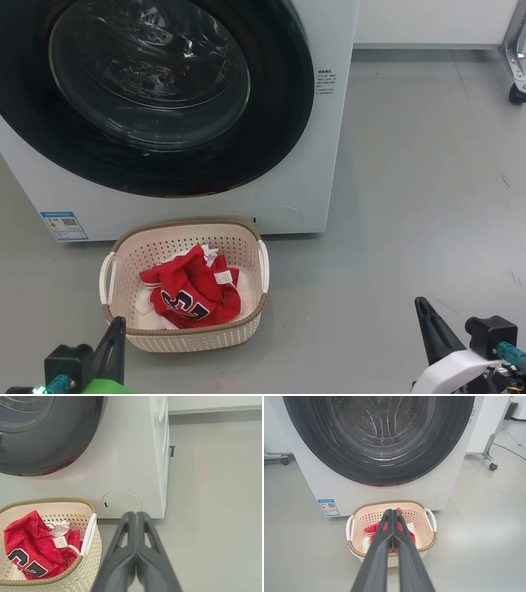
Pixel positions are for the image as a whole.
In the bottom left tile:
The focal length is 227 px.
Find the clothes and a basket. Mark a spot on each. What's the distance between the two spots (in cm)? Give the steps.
Clothes: at (34, 551), depth ≈ 47.9 cm
Basket: at (39, 590), depth ≈ 45.2 cm
Difference in the image plane ≈ 7.7 cm
Depth difference = 47.9 − 45.2 = 2.7 cm
Distance = √(difference in the image plane² + depth difference²) = √(7.7² + 2.7²) = 8.2 cm
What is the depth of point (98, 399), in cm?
37.0
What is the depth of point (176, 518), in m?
0.655
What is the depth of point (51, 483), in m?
0.575
